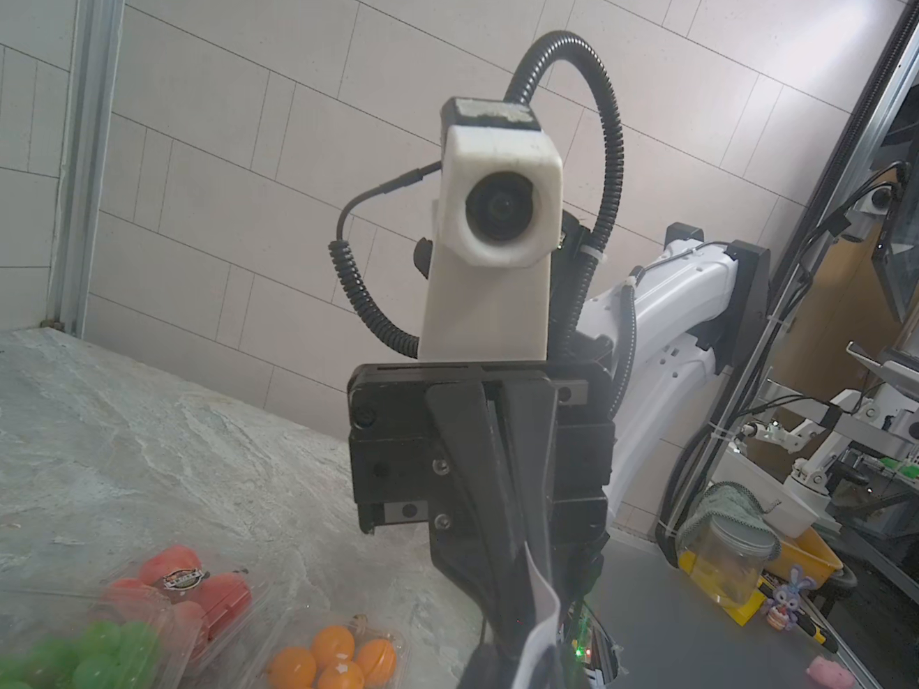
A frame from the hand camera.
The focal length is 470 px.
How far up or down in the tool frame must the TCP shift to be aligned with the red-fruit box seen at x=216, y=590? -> 0.19 m down
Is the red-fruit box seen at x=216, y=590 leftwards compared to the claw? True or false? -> true
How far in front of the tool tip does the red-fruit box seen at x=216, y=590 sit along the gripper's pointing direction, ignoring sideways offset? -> 0.18 m
